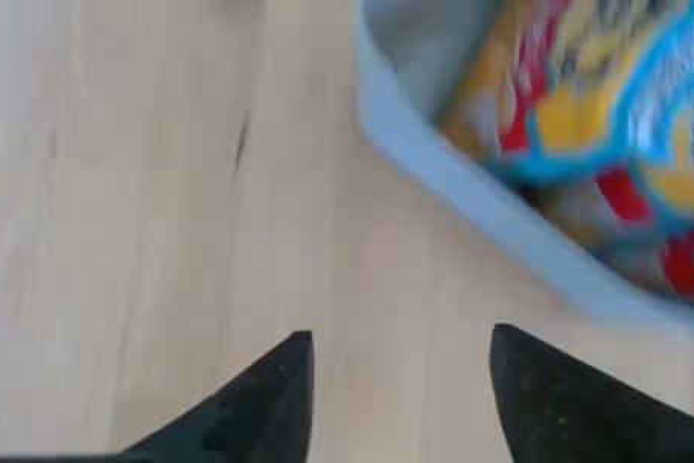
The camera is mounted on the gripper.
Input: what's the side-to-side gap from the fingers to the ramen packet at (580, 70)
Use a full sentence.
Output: The arm's lateral step to align the jaws with the ramen packet at (580, 70) is 7.1 centimetres to the right.
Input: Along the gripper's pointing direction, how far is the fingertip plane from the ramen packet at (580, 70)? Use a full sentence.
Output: Depth-wise, along the approach, the ramen packet at (580, 70) lies in front of the fingers by 9.3 centimetres.
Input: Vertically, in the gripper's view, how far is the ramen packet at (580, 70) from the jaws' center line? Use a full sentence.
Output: In the gripper frame, the vertical correction needed to align with the ramen packet at (580, 70) is 6.2 centimetres up.
